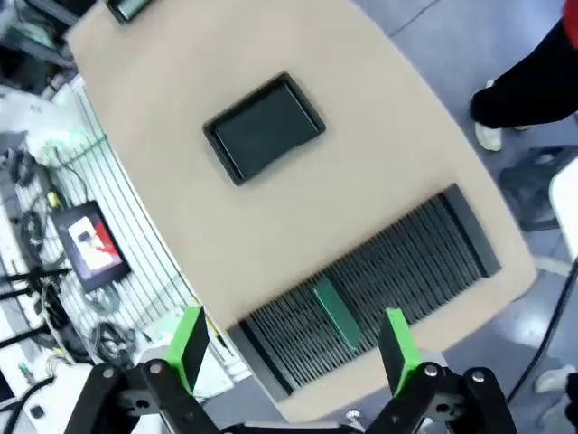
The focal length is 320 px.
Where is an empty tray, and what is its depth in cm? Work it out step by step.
Pixel: (265, 138)
Edges: (218, 157), (307, 100)
Size in the image = √((307 − 218)² + (157 − 100)²) = 106 px
Actual size ≈ 19.0 cm
Depth = focal length × actual size / size in the image = 320 × 19.0 / 106 = 57.4 cm
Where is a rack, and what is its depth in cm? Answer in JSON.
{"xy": [406, 257], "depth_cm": 53.3}
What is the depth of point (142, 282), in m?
0.79
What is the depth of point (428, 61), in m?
1.32
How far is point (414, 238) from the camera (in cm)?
52.8
